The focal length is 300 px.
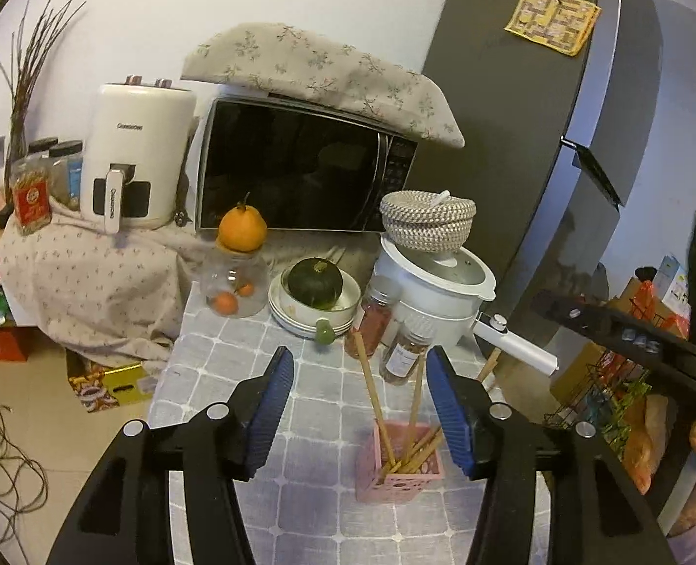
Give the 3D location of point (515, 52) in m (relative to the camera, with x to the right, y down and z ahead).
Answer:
(0.427, -0.601, 0.521)

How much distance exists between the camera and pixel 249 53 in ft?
1.15

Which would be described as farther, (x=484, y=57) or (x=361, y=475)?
(x=484, y=57)

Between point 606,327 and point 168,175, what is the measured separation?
67.5 centimetres

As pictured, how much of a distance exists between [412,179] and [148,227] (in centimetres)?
77.0

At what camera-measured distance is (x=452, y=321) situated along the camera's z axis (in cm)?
50.3

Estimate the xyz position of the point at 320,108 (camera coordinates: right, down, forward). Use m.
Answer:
(-0.055, -0.321, 0.491)

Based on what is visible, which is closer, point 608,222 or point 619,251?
point 608,222

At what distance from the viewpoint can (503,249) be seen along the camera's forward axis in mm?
662

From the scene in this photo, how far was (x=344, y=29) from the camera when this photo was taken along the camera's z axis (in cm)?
65.9

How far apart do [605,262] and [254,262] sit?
9.163ft

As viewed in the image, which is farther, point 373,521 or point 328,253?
point 328,253

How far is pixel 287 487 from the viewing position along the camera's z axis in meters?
0.30

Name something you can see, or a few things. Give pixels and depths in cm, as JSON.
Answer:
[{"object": "grey fridge", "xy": [534, 121], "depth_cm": 53.7}, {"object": "pink holder", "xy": [401, 485], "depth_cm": 28.0}, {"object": "microwave", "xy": [294, 170], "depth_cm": 54.3}, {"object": "green squash", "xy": [314, 282], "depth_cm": 52.6}, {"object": "orange", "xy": [241, 226], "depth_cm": 45.4}]

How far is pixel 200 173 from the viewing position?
1.525ft

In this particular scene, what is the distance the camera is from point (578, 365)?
0.92 m

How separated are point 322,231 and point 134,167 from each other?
0.43 meters

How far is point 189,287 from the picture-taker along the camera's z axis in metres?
0.56
